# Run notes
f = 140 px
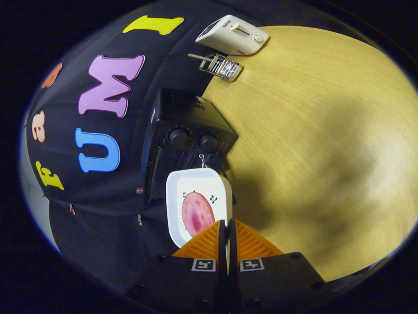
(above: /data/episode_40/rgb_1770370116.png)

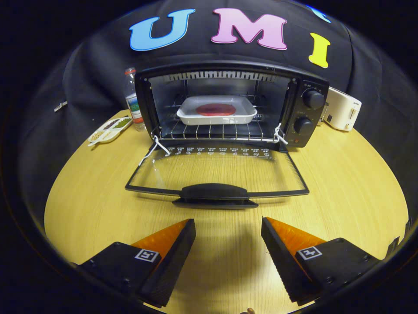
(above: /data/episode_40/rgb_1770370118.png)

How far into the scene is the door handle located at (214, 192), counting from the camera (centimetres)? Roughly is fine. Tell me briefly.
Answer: Approximately 17 cm.
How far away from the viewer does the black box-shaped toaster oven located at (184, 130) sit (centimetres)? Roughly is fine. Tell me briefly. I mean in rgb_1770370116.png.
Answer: I'd say 25 cm.
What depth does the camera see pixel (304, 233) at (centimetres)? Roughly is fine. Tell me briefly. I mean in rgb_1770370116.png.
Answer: It's about 17 cm away.
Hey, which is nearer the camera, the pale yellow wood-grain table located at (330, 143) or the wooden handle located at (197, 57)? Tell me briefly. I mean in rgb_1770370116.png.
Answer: Should be the pale yellow wood-grain table.
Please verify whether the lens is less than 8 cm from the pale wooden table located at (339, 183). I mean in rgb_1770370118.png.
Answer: Nope.
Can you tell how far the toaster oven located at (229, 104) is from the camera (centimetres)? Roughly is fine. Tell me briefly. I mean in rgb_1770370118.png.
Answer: It's about 30 cm away.
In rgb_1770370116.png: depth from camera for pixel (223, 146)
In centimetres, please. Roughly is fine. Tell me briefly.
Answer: 33 cm.
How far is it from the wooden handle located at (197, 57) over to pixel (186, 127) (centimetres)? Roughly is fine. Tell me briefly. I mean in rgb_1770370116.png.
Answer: Around 32 cm, point to point.
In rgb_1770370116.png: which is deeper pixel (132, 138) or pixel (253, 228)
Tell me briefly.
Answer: The more distant is pixel (132, 138).
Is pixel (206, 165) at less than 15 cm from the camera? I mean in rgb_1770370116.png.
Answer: Nope.
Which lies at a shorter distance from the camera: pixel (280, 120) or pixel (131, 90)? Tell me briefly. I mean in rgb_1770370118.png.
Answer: Should be pixel (280, 120).
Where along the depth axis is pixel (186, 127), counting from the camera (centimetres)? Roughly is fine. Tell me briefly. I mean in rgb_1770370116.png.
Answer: Estimated at 26 cm.
